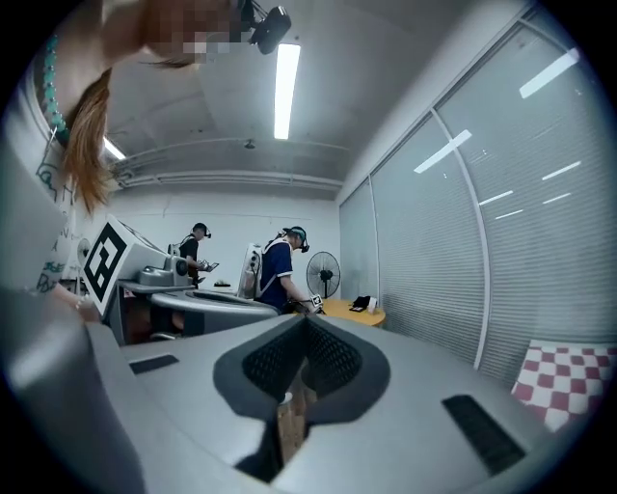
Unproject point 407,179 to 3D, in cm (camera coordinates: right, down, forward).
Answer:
(90.1, -58.5, 113.2)

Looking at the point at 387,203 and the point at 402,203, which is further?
the point at 387,203

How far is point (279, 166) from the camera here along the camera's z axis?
2.76 meters

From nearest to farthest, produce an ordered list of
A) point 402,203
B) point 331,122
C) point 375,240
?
point 402,203 → point 375,240 → point 331,122

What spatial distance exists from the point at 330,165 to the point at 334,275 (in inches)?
87.07

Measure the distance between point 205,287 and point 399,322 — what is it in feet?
9.77

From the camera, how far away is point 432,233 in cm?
89.7

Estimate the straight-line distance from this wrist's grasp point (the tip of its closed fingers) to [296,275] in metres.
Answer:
2.59

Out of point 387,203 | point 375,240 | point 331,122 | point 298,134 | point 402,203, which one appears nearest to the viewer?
point 402,203

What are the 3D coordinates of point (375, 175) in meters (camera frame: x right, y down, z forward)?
(0.827, -0.856, 1.637)

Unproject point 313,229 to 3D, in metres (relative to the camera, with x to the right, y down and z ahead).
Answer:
(0.084, -0.282, 2.860)

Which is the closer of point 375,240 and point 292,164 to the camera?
point 375,240

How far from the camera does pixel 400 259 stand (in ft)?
4.02

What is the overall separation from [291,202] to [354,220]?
54.74 inches

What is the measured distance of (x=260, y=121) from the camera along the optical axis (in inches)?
79.52

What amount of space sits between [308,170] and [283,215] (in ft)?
3.61

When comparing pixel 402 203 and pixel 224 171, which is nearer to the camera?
pixel 402 203

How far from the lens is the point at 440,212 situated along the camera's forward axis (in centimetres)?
82.7

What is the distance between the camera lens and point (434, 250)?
2.874ft

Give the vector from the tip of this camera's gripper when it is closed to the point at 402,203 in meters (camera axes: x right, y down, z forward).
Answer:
(0.886, -0.434, 1.109)

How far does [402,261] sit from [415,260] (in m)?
0.14

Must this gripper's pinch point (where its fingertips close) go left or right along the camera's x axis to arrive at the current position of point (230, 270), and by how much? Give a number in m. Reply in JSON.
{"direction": "left", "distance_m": 1.437}

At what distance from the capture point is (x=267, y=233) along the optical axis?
271.4 centimetres

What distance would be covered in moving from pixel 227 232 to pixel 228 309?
9.619 feet

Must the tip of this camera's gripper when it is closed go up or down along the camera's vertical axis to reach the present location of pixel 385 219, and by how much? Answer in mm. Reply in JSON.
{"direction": "up", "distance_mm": 313}

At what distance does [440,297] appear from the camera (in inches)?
30.74

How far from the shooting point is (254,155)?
2565 mm
